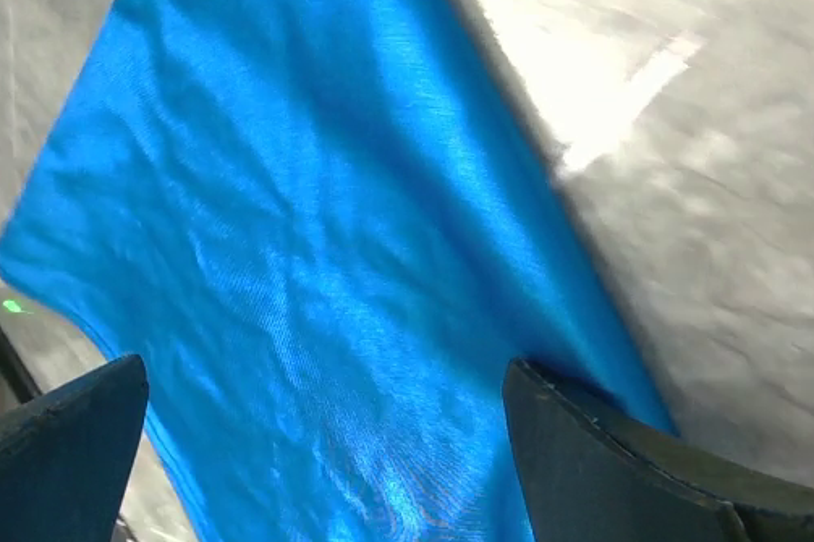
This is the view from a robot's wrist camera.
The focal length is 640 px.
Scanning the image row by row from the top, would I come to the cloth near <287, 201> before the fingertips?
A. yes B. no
A
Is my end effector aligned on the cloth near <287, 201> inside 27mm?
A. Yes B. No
A
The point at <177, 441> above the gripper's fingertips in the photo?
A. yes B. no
B
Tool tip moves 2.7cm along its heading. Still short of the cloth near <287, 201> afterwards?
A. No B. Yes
B
